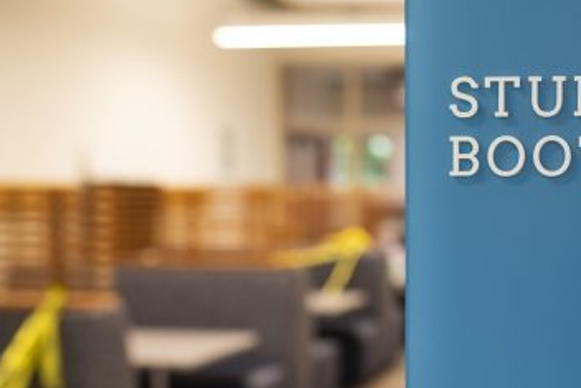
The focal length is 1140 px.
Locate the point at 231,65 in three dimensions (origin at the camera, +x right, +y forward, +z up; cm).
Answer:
(-67, 1307, 147)

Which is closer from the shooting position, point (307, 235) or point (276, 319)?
point (276, 319)

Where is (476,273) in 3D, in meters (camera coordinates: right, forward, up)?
(0.34, 2.10, -0.15)

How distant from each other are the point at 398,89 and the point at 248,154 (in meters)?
3.47

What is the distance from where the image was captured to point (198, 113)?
11.9m

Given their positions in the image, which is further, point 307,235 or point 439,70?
point 307,235

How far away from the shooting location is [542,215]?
2.08 m

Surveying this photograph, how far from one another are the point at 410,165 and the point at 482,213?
16 cm

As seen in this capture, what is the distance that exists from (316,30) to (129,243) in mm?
2360

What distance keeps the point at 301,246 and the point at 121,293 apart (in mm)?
3295

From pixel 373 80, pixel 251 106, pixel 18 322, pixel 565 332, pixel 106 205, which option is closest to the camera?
pixel 565 332

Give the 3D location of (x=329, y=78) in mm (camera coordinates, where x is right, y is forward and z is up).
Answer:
(555, 16306, 1650)

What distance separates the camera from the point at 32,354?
424 centimetres

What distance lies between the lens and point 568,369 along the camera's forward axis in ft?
6.80

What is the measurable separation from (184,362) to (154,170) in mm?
5666

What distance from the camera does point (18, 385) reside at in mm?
4265

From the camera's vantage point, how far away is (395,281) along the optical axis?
36.9ft

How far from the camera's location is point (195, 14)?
11905 mm

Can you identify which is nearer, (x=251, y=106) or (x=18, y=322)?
(x=18, y=322)

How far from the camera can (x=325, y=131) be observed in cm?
1627

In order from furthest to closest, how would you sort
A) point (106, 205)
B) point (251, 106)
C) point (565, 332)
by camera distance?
point (251, 106), point (106, 205), point (565, 332)

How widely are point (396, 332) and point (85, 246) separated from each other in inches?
190

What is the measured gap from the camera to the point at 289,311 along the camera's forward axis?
22.8 ft
